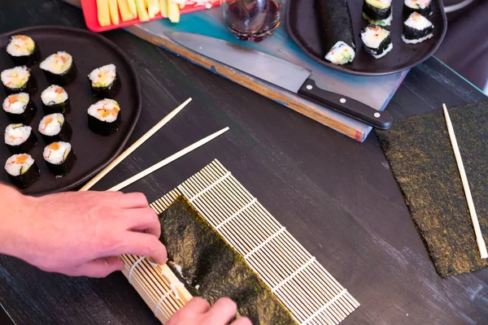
- How far is the kitchen knife from me, looking through this camera? Use centimetres.
= 89.4
- Guess how far the maki sushi roll at (59, 68) is from the lens. Use centimetres.
= 88.3
- Which is the more distant of the spot at (53, 262) and the spot at (115, 151)?
= spot at (115, 151)
- Quick one: depth of the spot at (199, 99)? Use centimetres.
= 90.7
- Checking: how far is the spot at (79, 165) from my camera right now? Use centimetres.
= 83.8
- How far is it from the maki sushi roll at (59, 68) over to the kitchen knife at (280, 75)? Use centimetres.
= 25.9
